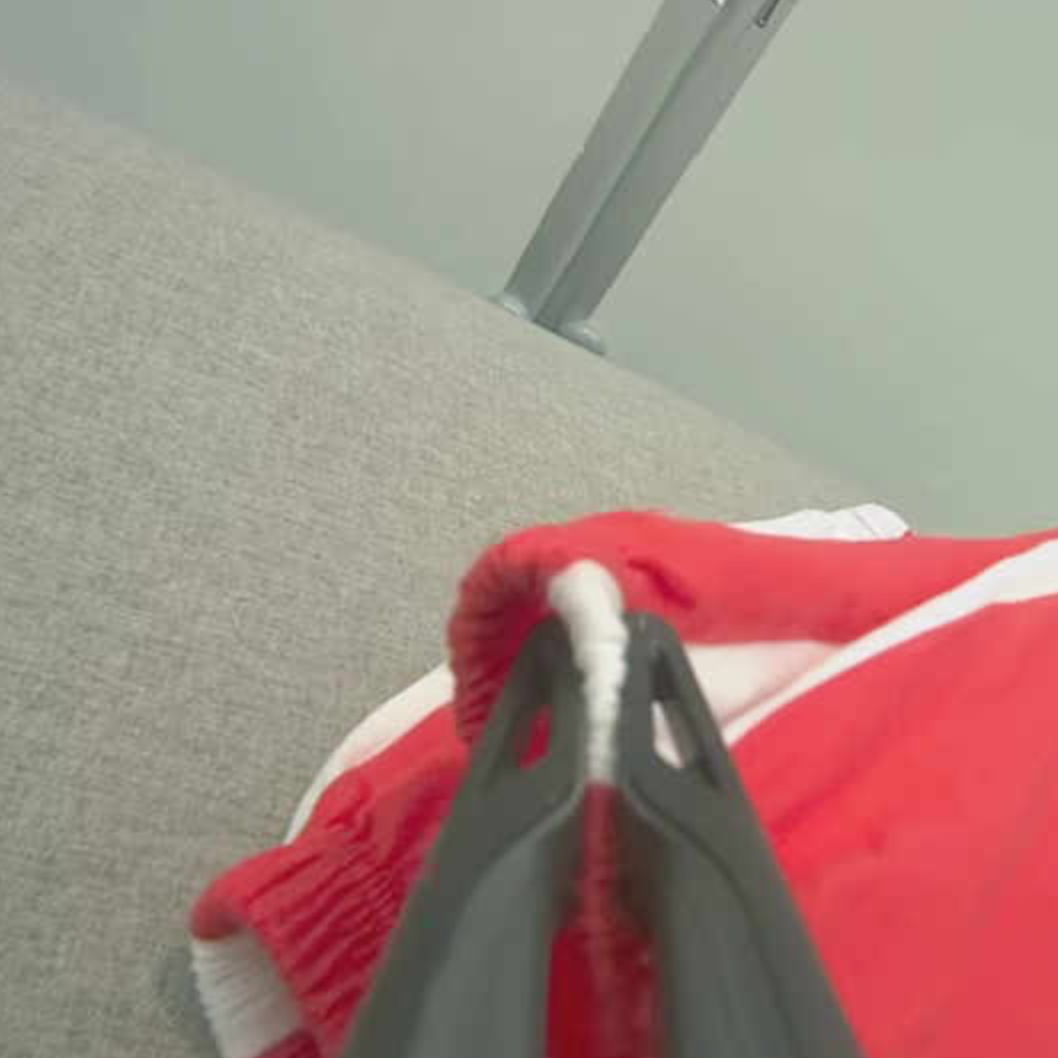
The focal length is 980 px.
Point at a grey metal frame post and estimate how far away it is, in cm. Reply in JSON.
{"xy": [625, 171], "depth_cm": 65.0}
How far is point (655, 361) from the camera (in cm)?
75.2
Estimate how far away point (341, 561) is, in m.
0.22
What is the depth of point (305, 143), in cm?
60.9
